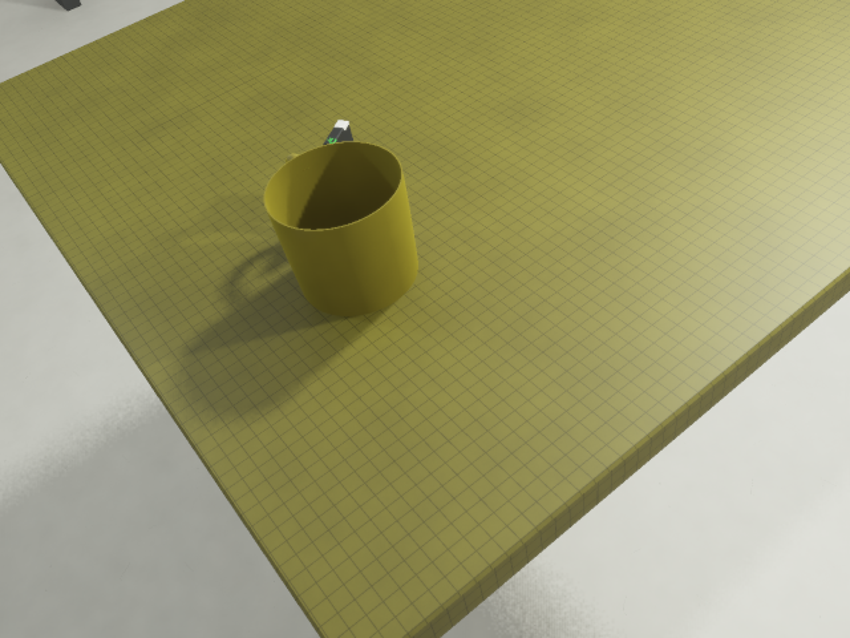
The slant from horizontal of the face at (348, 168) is 88 deg.
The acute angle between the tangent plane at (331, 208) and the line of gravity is 2 deg.
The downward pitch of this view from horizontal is 46 deg.
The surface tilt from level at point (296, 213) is 88 deg.
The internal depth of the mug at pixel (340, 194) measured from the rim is 3.0in.
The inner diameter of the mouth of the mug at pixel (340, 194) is 3.8in.
